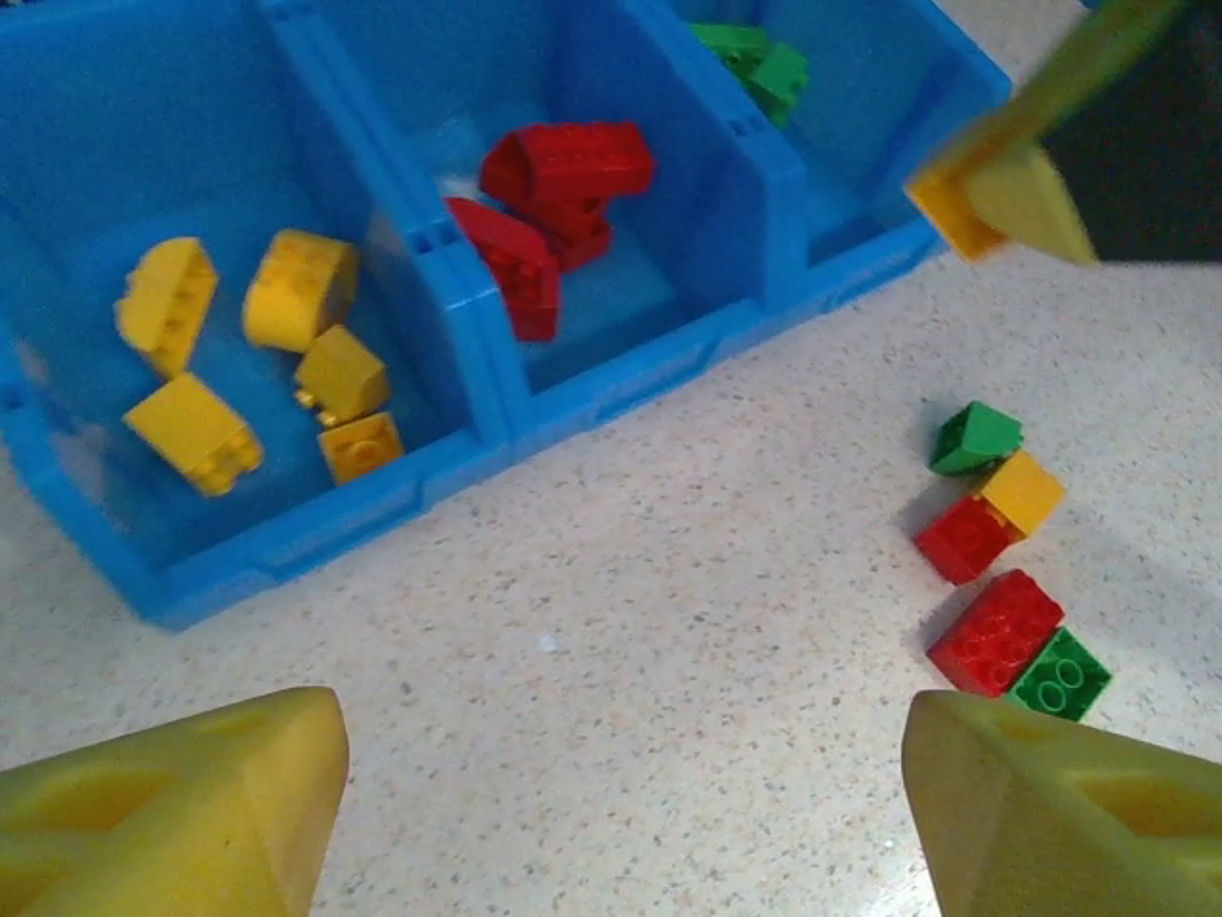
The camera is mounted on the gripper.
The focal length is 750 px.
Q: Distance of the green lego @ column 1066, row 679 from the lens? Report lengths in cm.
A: Approximately 35.4 cm
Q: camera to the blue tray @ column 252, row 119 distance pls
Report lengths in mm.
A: Approximately 369 mm
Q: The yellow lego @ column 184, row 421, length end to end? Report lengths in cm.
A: Approximately 4.8 cm
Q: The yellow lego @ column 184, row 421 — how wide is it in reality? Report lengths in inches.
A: Approximately 1.3 in
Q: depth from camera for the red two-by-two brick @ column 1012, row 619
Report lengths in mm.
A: Approximately 356 mm
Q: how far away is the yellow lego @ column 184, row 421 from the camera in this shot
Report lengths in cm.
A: Approximately 31.5 cm
